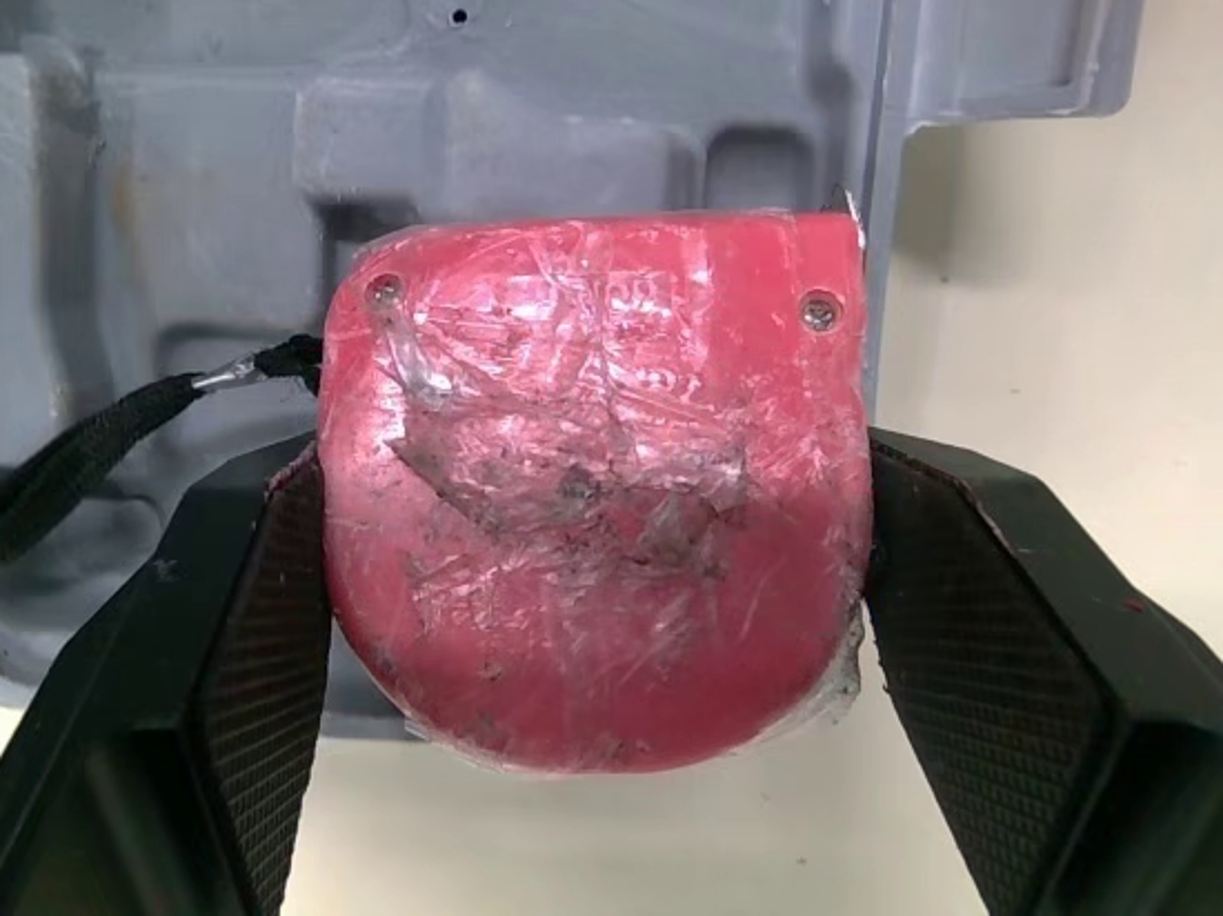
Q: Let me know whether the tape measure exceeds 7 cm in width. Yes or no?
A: no
